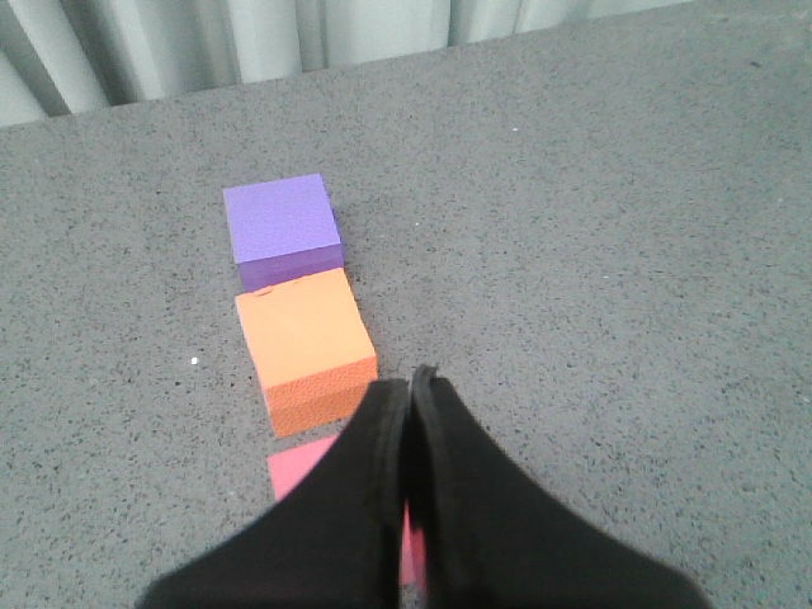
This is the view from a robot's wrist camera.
the orange cube @ (311, 349) width, estimated	57 mm.
est. length of the orange cube @ (311, 349)	80 mm.
the purple cube @ (286, 240) / the orange cube @ (311, 349) distance	76 mm.
